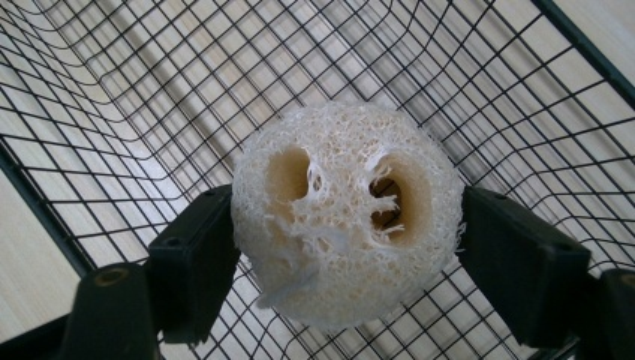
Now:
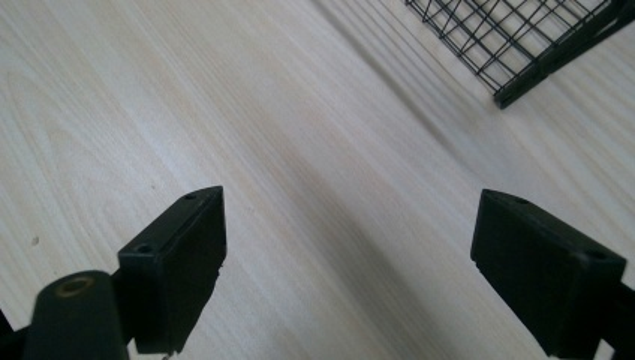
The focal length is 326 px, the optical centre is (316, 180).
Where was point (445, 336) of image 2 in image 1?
out of view
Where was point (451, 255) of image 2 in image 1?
out of view
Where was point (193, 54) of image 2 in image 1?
out of view
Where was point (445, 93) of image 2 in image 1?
out of view
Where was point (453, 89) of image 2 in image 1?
out of view
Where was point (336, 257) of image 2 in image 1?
out of view
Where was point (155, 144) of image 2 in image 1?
out of view
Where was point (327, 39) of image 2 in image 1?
out of view
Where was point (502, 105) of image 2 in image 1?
out of view
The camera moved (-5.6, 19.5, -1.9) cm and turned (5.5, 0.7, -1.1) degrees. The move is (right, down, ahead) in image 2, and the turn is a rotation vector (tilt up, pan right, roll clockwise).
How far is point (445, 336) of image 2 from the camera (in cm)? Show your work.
Match in image 1: out of view, so can't triangulate
Depth by eye ≈ 14.8 cm
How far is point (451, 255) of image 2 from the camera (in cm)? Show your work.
Match in image 1: out of view, so can't triangulate
Depth by eye ≈ 15.3 cm
